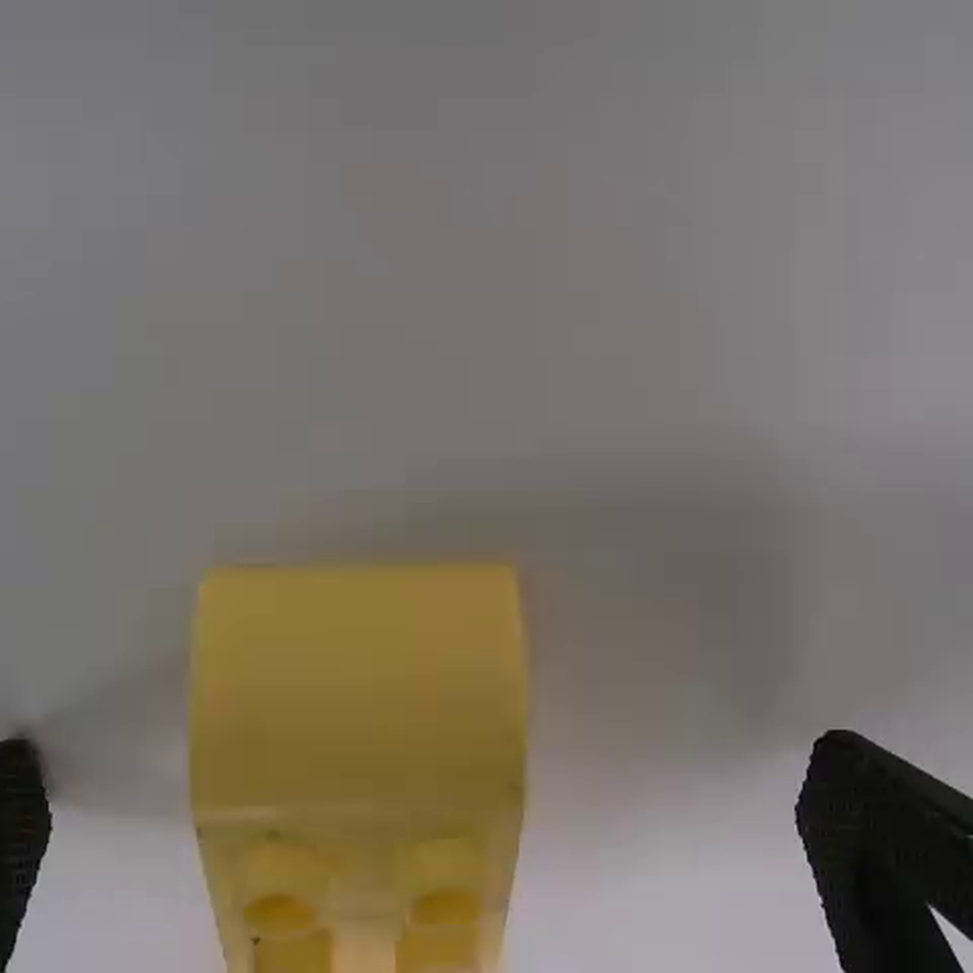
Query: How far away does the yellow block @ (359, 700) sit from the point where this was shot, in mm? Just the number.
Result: 78
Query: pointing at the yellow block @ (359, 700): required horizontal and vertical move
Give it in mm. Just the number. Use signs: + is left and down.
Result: [+7, -20]
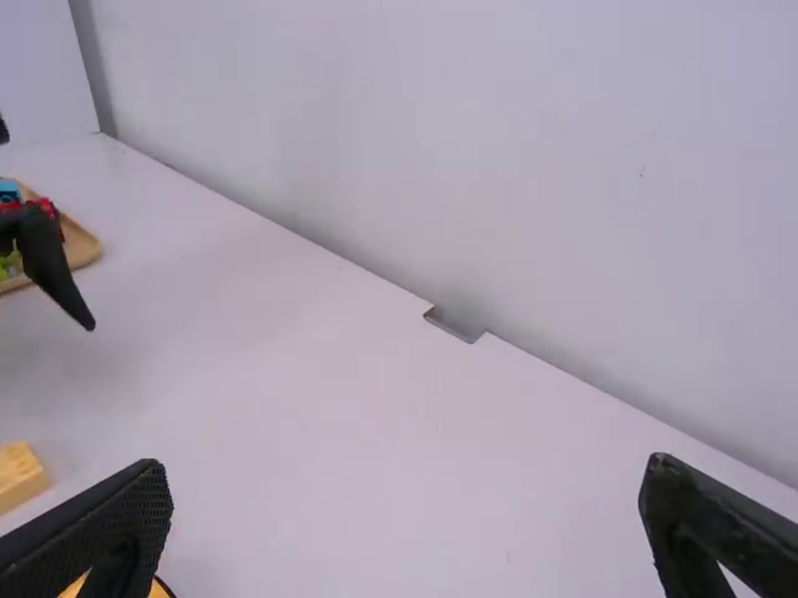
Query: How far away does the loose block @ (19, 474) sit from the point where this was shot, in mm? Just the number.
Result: 312
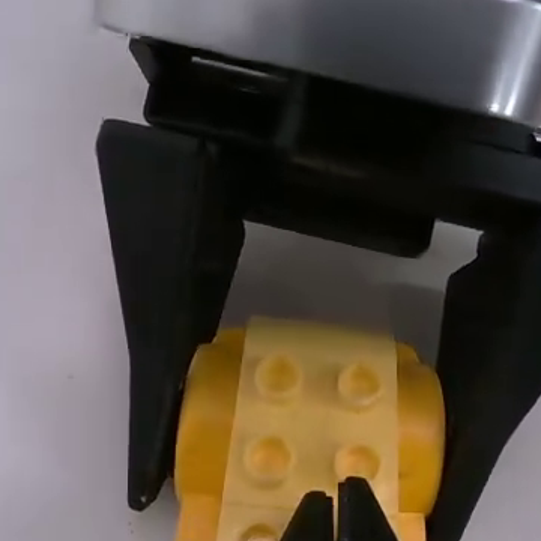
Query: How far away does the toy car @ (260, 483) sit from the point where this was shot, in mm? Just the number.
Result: 105
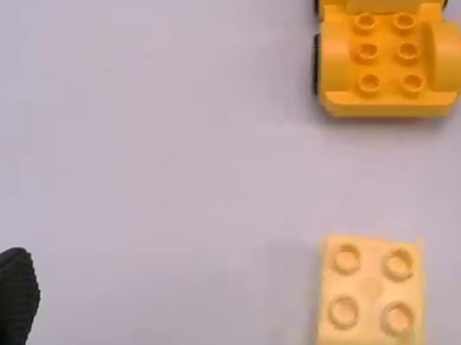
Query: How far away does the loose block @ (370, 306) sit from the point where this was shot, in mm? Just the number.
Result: 139
